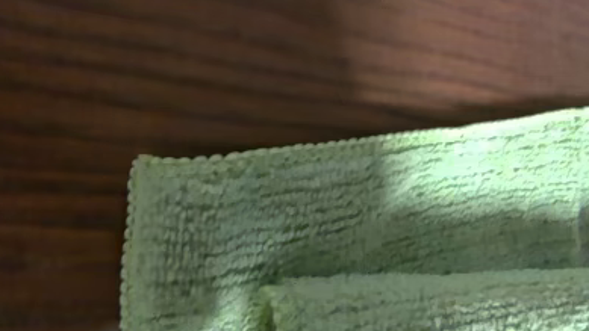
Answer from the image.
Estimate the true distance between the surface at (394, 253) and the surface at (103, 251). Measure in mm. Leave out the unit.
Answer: 73
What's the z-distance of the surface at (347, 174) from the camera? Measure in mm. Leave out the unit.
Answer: 121
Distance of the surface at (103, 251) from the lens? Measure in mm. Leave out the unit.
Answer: 98
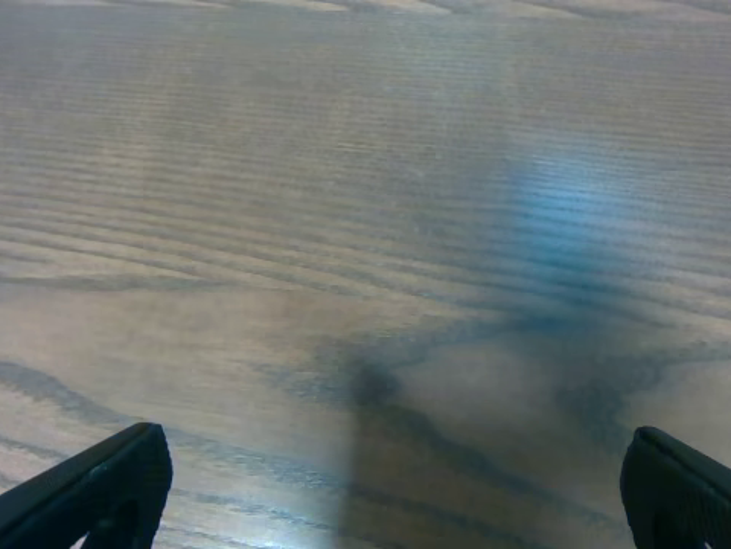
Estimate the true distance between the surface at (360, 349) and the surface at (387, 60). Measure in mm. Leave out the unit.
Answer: 161
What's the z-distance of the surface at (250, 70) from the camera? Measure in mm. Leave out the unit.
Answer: 275
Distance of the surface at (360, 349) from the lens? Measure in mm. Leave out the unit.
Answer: 199
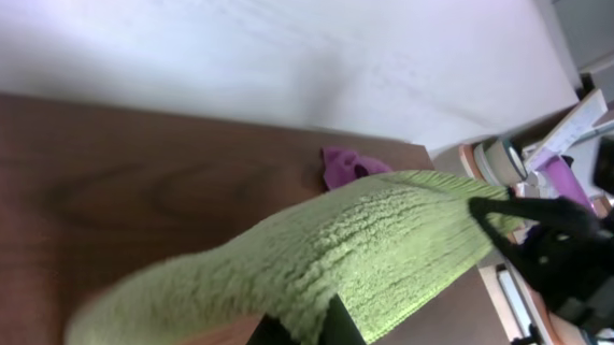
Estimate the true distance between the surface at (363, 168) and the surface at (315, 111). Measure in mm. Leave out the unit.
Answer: 131
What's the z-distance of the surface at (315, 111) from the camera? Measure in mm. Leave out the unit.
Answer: 598
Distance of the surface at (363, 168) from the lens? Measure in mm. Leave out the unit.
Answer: 556
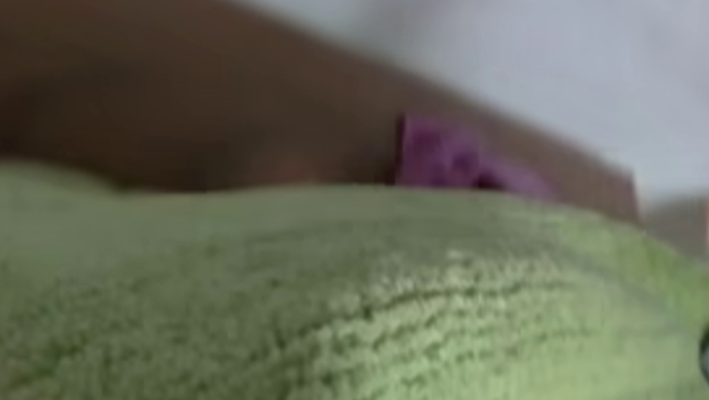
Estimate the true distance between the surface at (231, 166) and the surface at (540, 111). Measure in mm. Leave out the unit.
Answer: 424
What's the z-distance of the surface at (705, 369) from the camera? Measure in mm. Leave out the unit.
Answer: 268
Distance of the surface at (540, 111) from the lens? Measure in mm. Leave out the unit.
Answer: 795
